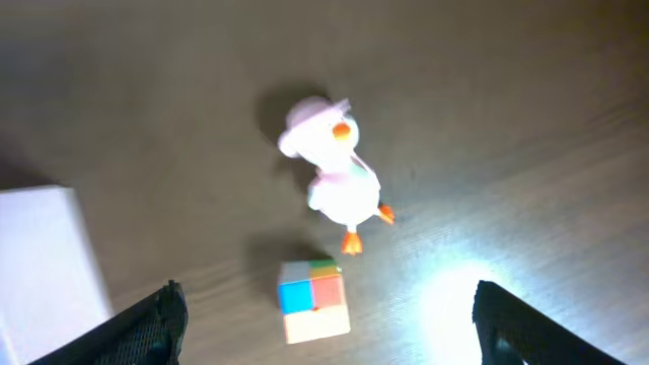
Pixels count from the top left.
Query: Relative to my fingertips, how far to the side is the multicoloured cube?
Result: left: 0.9 cm
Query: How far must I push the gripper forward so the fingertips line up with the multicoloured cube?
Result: about 13.1 cm
